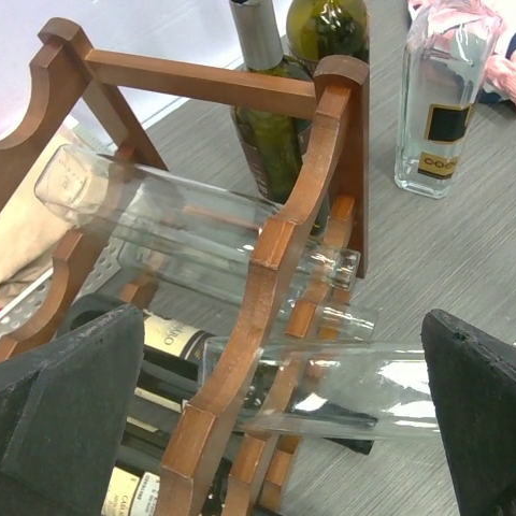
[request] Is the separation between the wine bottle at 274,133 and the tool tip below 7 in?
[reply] No.
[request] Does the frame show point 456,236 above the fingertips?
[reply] Yes.
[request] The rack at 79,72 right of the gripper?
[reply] No.
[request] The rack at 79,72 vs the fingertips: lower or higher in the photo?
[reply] Higher.
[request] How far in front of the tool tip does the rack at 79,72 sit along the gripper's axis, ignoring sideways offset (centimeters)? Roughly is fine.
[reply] 24
